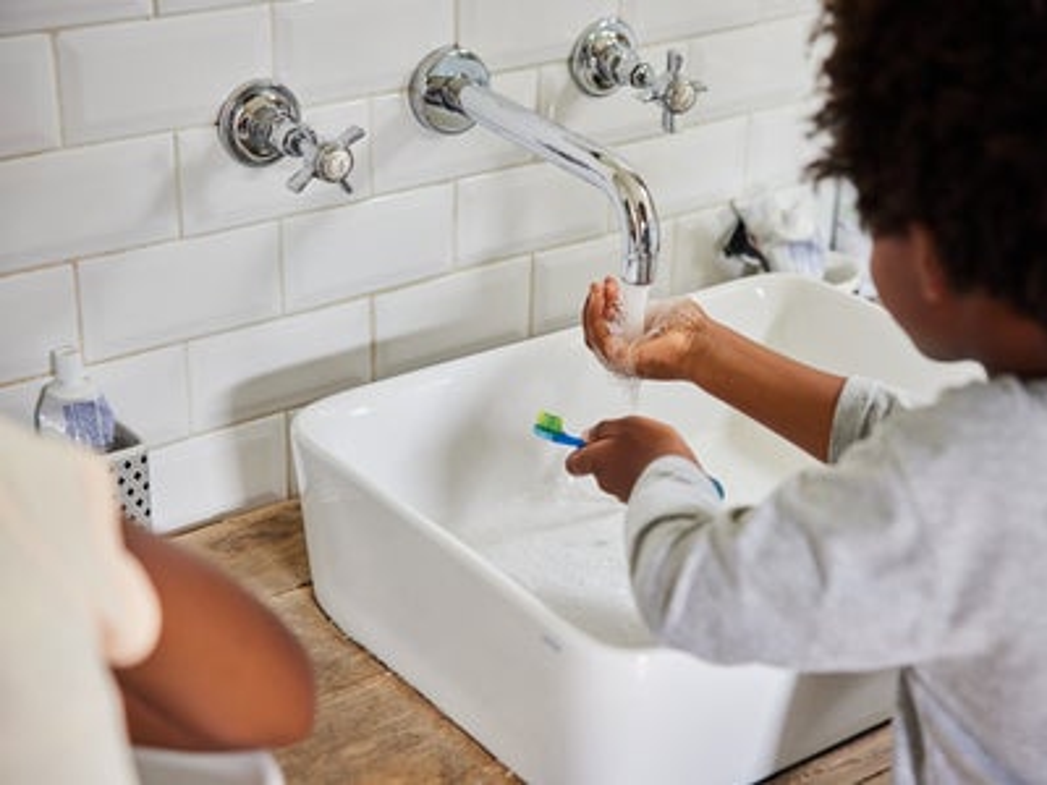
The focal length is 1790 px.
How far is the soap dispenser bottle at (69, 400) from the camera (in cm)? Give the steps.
Opposite edges: (74, 348), (74, 441)
Real span ≈ 6.2 cm
Span in pixels = 441 - 348 = 93 px
Distance from the camera = focal length * real span / span in pixels = 1790 * 6.2 / 93 = 119.3 cm
